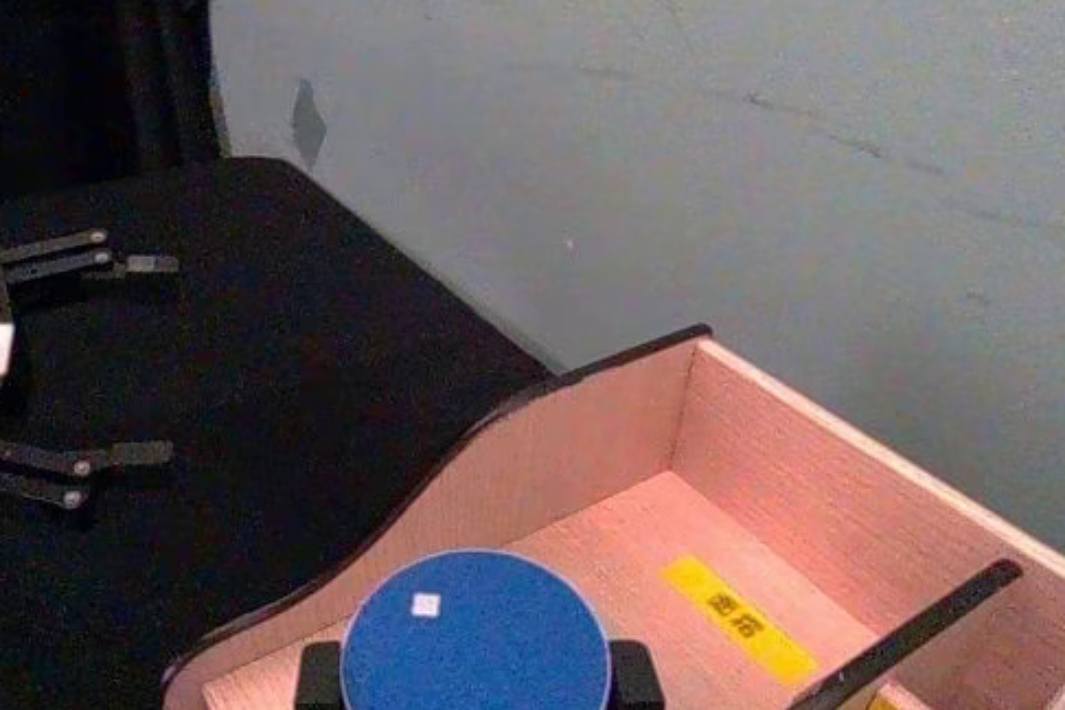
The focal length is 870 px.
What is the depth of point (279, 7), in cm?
69.6
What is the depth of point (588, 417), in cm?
26.3
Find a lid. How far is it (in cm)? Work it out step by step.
Location: (476, 671)
Opposite edges: (340, 670), (610, 670)
Apparent size = 610 - 340 = 270 px
True size ~ 4.6 cm
Depth = focal length * true size / apparent size = 870 * 4.6 / 270 = 14.8 cm
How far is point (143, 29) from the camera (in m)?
0.808
